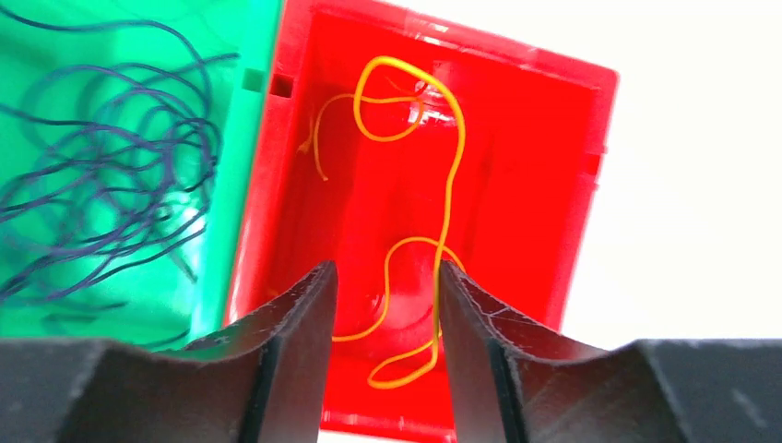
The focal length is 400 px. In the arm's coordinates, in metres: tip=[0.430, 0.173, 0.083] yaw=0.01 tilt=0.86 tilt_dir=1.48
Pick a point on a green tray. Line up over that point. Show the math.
Green tray: pixel (171, 313)
Going straight down, the gripper lands at: (372, 250)
Error right in the picture ≈ -0.101 m
Error up in the picture ≈ -0.031 m
Picture right, in the arm's axes = (cos(yaw), sin(yaw)) = (cos(0.01), sin(0.01)) = (1.000, 0.010)
Picture up, in the arm's axes = (-sin(yaw), cos(yaw)) = (-0.010, 1.000)
Move = error right · picture right + error up · picture up = -0.101 · (1.000, 0.010) + (-0.031) · (-0.010, 1.000) = (-0.101, -0.032) m
Goal = tip + move = (0.430, 0.173) + (-0.101, -0.032) = (0.329, 0.141) m
Length of the move = √((-0.101)² + (-0.032)²) = 0.106 m
Lined up already (within 0.02 m)? 0.106 ≥ 0.02, so no
